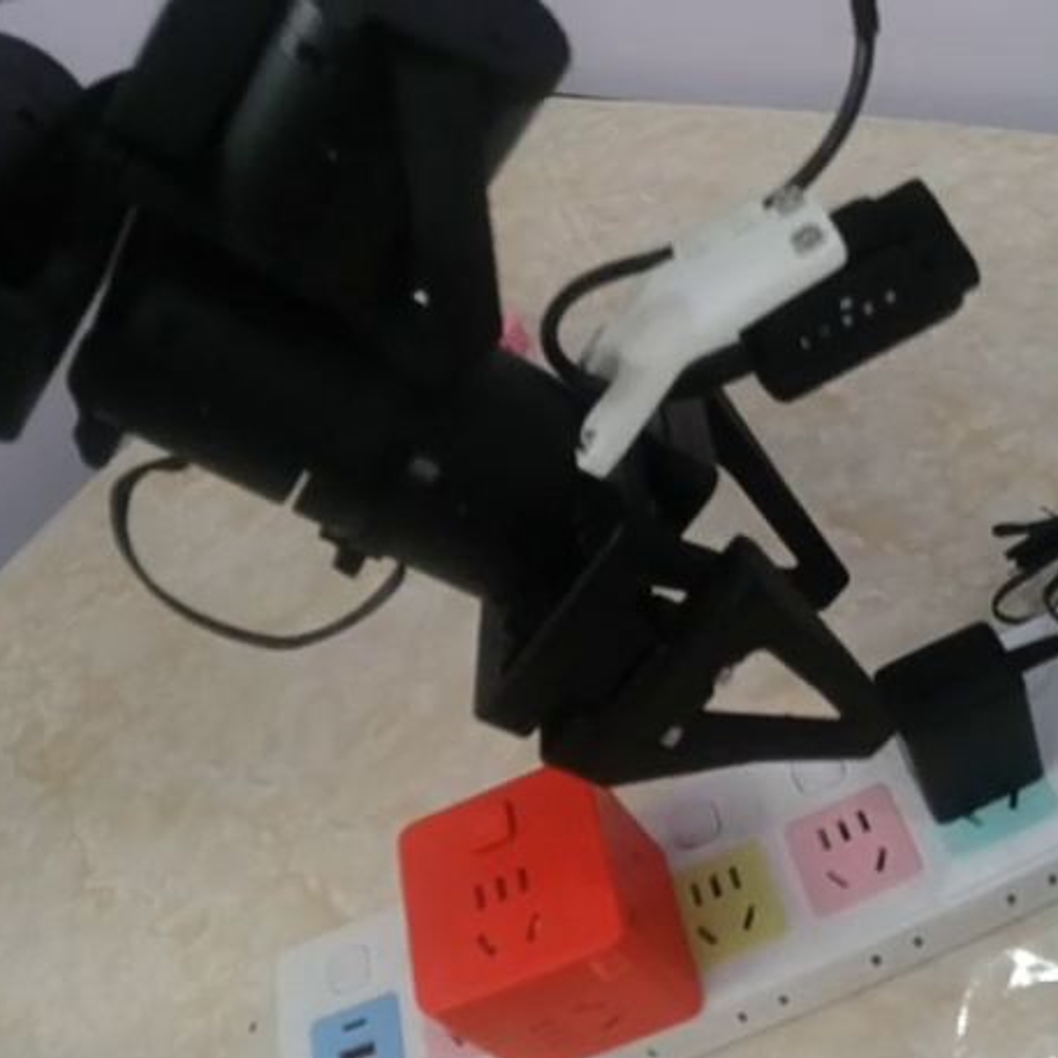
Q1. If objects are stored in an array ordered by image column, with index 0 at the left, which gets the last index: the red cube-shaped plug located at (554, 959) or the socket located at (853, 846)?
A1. the socket

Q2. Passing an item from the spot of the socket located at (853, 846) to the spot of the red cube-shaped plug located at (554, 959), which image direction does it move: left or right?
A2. left

